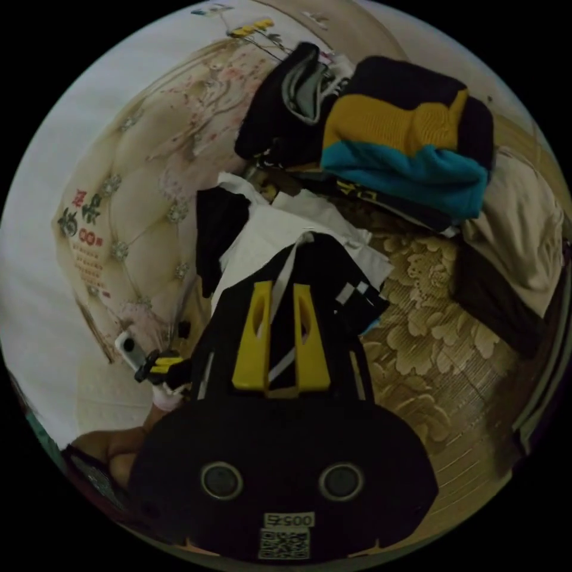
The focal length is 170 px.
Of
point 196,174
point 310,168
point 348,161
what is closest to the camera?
point 348,161

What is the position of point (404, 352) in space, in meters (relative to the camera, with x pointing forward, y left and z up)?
(0.280, -0.252, -0.124)

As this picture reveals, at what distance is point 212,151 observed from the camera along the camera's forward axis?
1.989 ft

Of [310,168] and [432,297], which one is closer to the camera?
[432,297]

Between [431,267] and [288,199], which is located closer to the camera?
[431,267]

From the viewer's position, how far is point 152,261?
82.0cm

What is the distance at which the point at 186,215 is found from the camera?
0.765 meters

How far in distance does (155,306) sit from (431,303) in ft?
4.688

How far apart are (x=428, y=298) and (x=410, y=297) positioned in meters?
0.041

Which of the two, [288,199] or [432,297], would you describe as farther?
[288,199]

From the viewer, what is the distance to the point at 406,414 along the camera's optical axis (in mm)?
238

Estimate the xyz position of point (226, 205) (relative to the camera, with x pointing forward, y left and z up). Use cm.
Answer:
(64.5, 23.8, 37.3)

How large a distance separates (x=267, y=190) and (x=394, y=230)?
54.1 centimetres

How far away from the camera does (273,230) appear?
388 millimetres

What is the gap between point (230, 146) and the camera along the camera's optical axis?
622mm

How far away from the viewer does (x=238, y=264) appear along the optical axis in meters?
0.461

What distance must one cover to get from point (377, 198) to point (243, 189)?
1.897ft

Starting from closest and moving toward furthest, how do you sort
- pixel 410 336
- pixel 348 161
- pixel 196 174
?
pixel 348 161 < pixel 410 336 < pixel 196 174

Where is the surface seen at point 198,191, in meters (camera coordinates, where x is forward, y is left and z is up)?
(0.702, 0.426, 0.509)

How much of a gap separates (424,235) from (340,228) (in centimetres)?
19.9

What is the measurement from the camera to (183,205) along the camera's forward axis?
721 millimetres

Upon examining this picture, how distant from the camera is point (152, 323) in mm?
1069

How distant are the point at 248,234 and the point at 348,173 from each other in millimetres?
308
